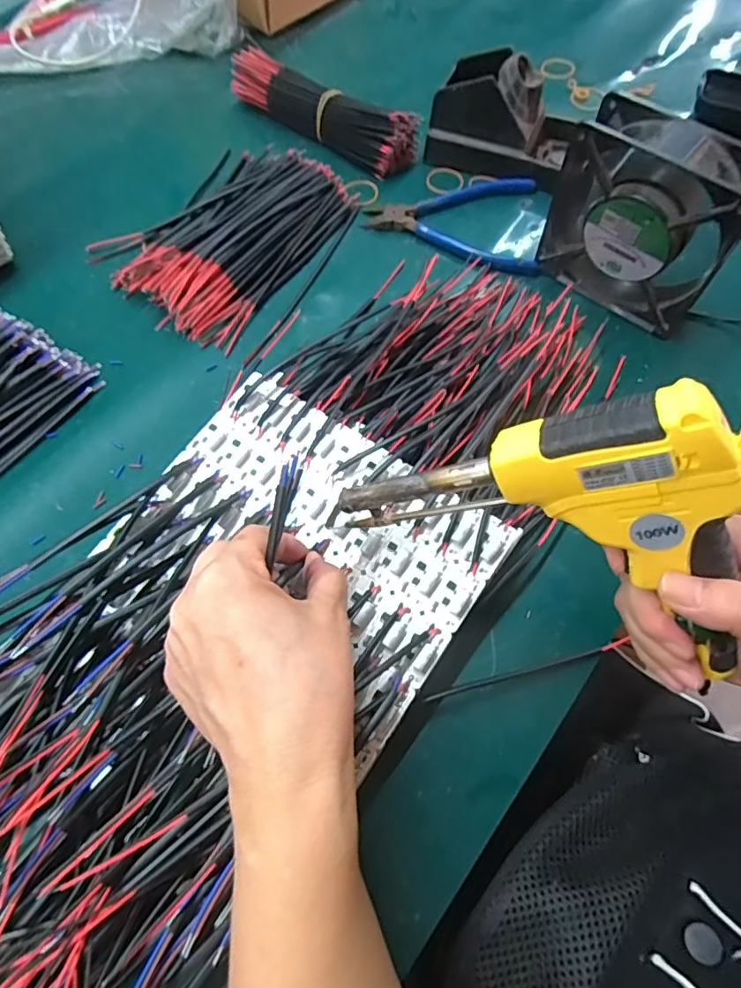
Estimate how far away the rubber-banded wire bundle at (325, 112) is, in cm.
49.8
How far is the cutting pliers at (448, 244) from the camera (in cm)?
45.6
